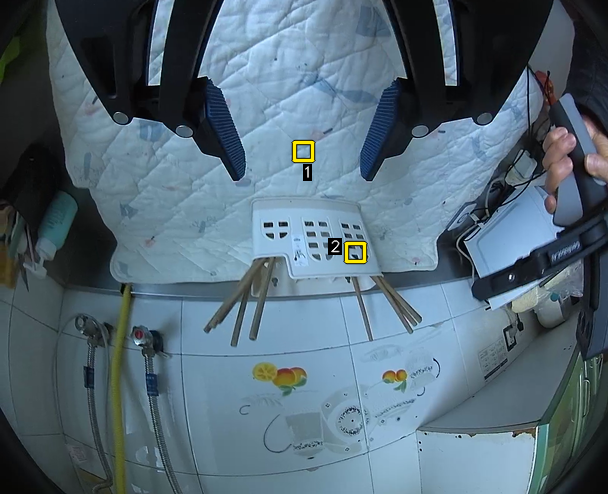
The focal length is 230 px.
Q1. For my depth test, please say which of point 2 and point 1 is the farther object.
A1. point 2

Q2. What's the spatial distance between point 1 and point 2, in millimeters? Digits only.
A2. 167

